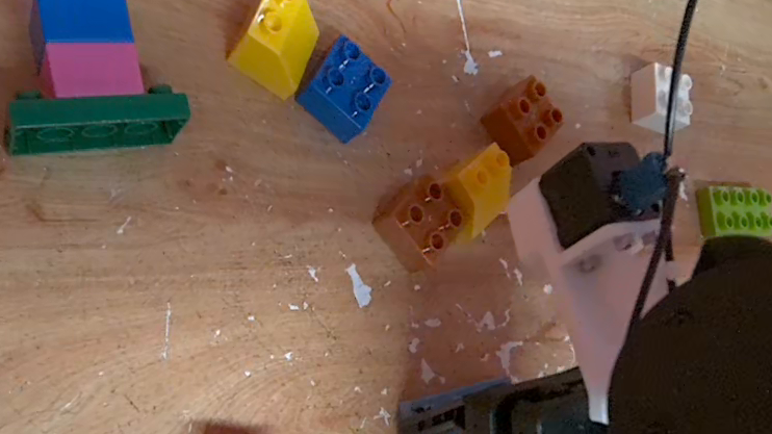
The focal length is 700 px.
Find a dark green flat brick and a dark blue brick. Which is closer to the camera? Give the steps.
Dark green flat brick: pixel (97, 125), depth ≈ 26.7 cm
Dark blue brick: pixel (344, 85), depth ≈ 32.1 cm
Comparison: 26.7 < 32.1
Closer to the camera: dark green flat brick
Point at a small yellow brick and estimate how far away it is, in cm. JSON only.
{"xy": [483, 187], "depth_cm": 33.8}
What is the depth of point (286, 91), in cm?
32.1
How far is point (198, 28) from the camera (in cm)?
31.2
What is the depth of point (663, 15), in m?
0.472
